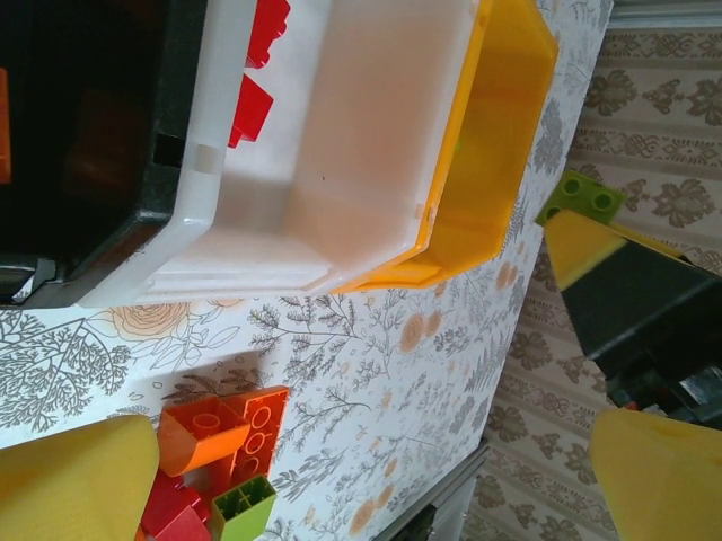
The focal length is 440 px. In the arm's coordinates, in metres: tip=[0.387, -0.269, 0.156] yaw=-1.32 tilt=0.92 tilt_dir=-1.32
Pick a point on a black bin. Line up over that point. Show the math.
Black bin: pixel (102, 113)
Where the gripper would land: (139, 299)
Error right in the image ≈ -0.005 m
Error up in the image ≈ 0.061 m
Image right, in the arm's axes = (cos(yaw), sin(yaw)) = (cos(-1.32), sin(-1.32)) = (0.248, -0.969)
Image up, in the arm's axes = (-sin(yaw), cos(yaw)) = (0.969, 0.248)
Move = error right × image right + error up × image up = -0.005 × (0.248, -0.969) + 0.061 × (0.969, 0.248) = (0.058, 0.020) m
New position = tip + move = (0.387, -0.269) + (0.058, 0.020) = (0.445, -0.249) m
Length of the move = √(0.058² + 0.020²) = 0.061 m
Lined up to begin with (within 0.02 m)? 0.061 ≥ 0.02, so no
